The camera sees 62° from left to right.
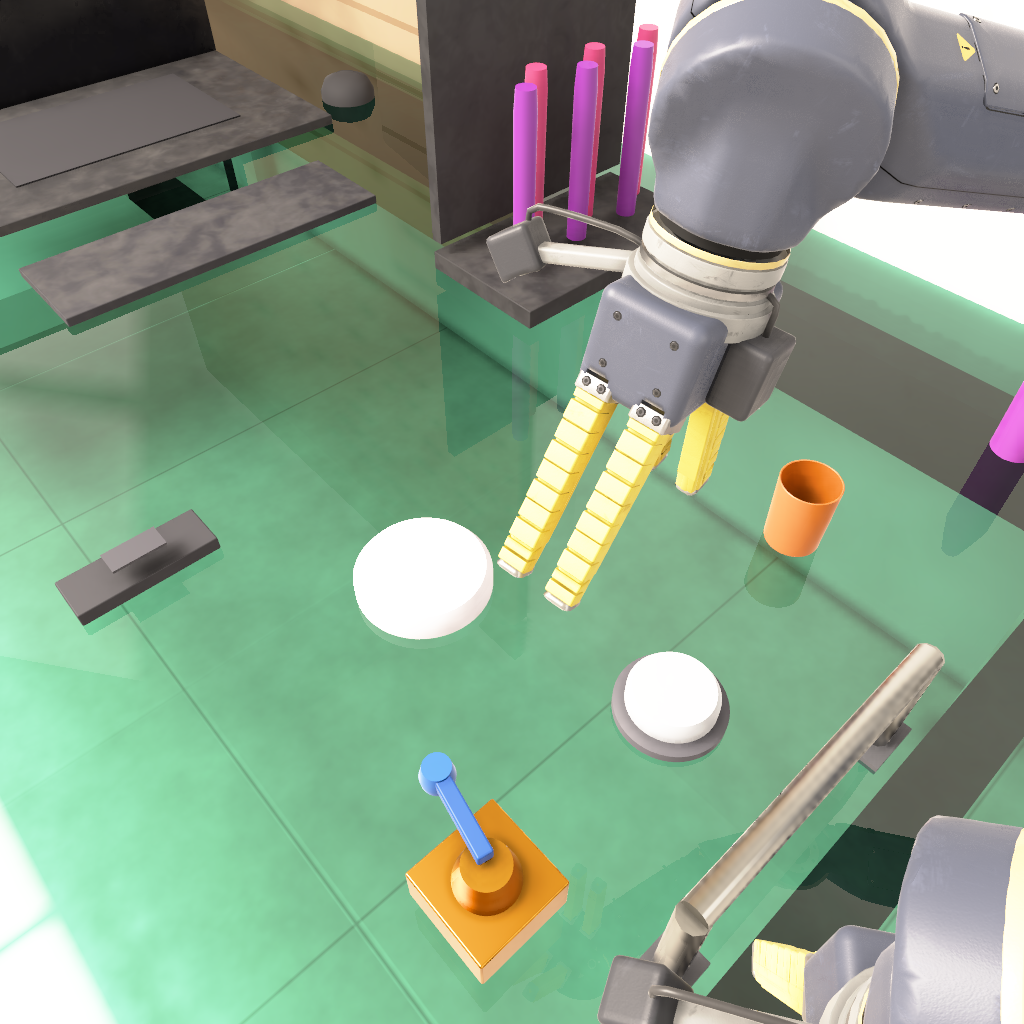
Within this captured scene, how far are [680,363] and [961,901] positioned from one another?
222 mm

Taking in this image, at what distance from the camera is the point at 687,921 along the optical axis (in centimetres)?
55.8

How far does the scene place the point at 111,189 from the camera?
1.476 metres

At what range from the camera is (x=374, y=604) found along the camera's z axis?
2.848ft

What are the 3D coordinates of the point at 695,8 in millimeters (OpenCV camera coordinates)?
(67, -185, 312)

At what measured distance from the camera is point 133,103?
1706 mm

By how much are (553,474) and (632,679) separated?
0.440 metres

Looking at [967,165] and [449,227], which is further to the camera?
[449,227]

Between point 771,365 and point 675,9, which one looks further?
point 675,9

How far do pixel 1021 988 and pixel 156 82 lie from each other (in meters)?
2.069

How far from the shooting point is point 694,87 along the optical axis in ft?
0.990

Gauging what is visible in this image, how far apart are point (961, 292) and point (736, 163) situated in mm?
1200

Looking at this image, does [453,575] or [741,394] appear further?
[453,575]

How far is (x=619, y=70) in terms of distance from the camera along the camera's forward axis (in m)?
1.349

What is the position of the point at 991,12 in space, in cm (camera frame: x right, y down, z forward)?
(62.7, -65.3, 110.8)

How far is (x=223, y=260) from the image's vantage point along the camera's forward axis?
134.0 cm

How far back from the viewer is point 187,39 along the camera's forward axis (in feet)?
6.091

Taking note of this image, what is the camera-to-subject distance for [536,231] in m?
0.413

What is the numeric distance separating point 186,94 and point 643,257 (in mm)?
1717

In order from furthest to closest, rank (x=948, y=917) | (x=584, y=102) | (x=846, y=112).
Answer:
(x=584, y=102) > (x=846, y=112) > (x=948, y=917)

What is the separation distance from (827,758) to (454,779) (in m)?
0.281

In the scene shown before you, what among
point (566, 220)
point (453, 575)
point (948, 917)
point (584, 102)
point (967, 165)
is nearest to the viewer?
point (948, 917)

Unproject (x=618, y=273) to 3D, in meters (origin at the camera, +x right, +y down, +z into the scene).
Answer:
(0.164, -0.368, 1.308)
